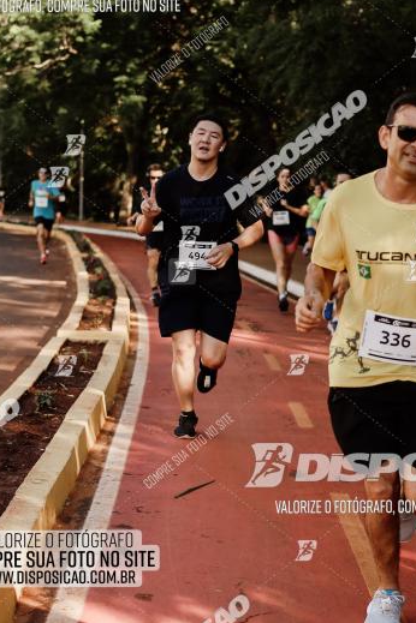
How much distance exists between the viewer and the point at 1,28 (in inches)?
1262

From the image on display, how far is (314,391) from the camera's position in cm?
1022

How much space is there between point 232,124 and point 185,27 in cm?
371

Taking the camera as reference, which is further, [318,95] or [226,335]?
[318,95]

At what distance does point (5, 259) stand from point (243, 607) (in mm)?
20494

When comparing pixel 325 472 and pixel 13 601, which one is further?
pixel 325 472

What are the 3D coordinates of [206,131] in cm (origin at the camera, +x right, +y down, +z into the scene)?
(-1, -122, 723)

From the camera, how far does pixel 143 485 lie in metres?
6.83

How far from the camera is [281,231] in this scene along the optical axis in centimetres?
1467

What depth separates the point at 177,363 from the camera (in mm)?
7697

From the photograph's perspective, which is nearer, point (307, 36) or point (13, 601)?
point (13, 601)

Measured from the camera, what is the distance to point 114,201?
52798 millimetres

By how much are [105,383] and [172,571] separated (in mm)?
3899

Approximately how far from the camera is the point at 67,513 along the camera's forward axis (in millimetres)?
6203

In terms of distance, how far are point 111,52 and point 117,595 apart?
32437 millimetres

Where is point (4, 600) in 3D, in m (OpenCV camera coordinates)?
(-0.88, 1.25, 4.64)

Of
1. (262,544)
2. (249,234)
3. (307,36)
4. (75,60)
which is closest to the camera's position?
(262,544)

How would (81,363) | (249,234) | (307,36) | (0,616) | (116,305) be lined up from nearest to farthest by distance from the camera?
1. (0,616)
2. (249,234)
3. (81,363)
4. (116,305)
5. (307,36)

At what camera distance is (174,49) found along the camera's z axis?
3766 centimetres

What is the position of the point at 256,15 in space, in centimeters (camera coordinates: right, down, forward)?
(110, -667, 2402)

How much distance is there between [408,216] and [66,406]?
4950mm

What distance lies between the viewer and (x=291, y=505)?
6.55 m

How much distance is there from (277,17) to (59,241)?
12.7 m
